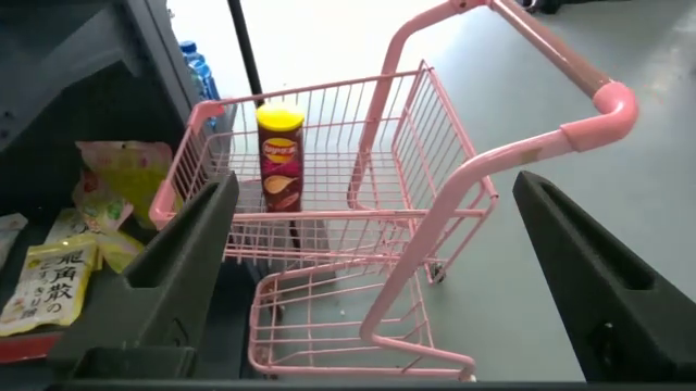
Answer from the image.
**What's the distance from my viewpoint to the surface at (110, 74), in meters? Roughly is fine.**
0.52

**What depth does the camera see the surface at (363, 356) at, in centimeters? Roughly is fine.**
92

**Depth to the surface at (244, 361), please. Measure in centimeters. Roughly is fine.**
86

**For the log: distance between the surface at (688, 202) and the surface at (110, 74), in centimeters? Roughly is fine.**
180

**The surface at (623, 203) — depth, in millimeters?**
1299

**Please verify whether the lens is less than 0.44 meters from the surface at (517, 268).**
No

